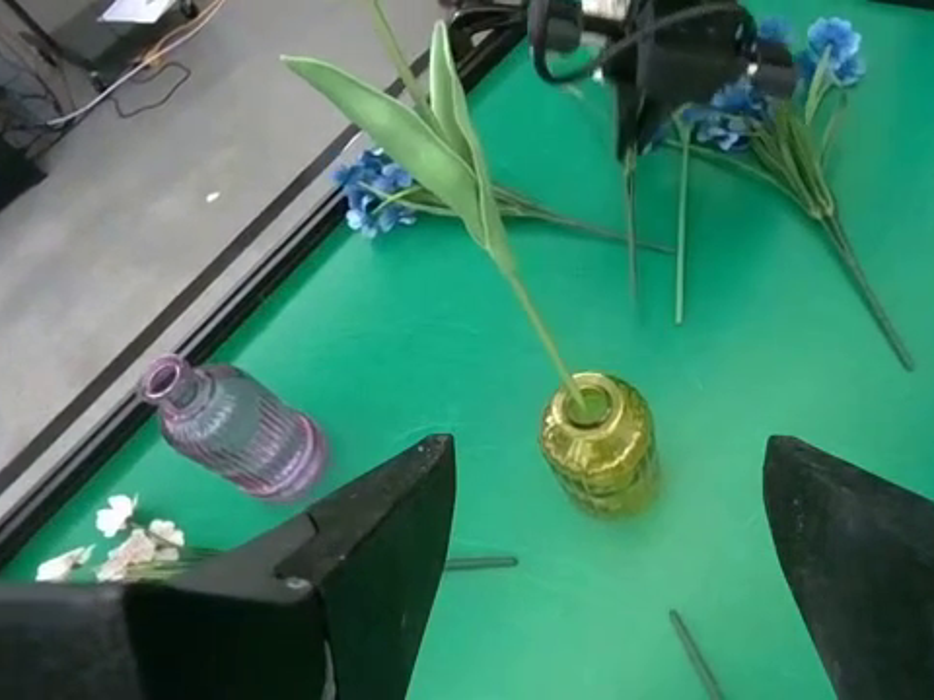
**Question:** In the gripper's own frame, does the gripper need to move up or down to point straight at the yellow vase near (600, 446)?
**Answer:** Down.

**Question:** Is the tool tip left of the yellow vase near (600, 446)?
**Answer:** Yes.

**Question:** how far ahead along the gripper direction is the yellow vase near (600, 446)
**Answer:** Around 18.0 centimeters.

